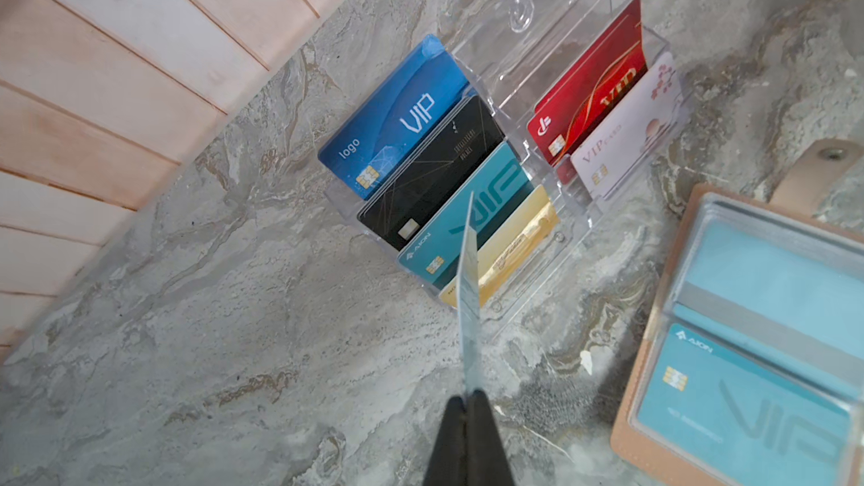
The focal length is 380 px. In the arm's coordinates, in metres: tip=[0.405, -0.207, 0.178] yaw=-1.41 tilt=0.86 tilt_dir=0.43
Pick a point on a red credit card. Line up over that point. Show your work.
Red credit card: pixel (608, 68)
Going straight down, the gripper lands at: (539, 374)
Error right in the picture ≈ 0.060 m
Error up in the picture ≈ 0.159 m
Picture right, in the arm's axes = (cos(yaw), sin(yaw)) = (cos(-1.41), sin(-1.41)) = (0.160, -0.987)
Picture up, in the arm's axes = (-sin(yaw), cos(yaw)) = (0.987, 0.160)
Move = error right × picture right + error up × picture up = 0.060 × (0.160, -0.987) + 0.159 × (0.987, 0.160) = (0.167, -0.034) m
Goal = tip + move = (0.405, -0.207) + (0.167, -0.034) = (0.572, -0.241) m
Distance to move = √(0.167² + (-0.034)²) = 0.170 m
Lined up to begin with (within 0.02 m)? 0.170 ≥ 0.02, so no
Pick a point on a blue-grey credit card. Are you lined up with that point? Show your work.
Blue-grey credit card: pixel (388, 125)
Going straight down, the gripper lands at: (539, 374)
Error right in the picture ≈ -0.060 m
Error up in the picture ≈ 0.120 m
Picture right, in the arm's axes = (cos(yaw), sin(yaw)) = (cos(-1.41), sin(-1.41)) = (0.160, -0.987)
Picture up, in the arm's axes = (-sin(yaw), cos(yaw)) = (0.987, 0.160)
Move = error right × picture right + error up × picture up = -0.060 × (0.160, -0.987) + 0.120 × (0.987, 0.160) = (0.109, 0.078) m
Goal = tip + move = (0.405, -0.207) + (0.109, 0.078) = (0.514, -0.129) m
Distance to move = √(0.109² + 0.078²) = 0.134 m
Lined up (within 0.02 m)? 0.134 ≥ 0.02, so no
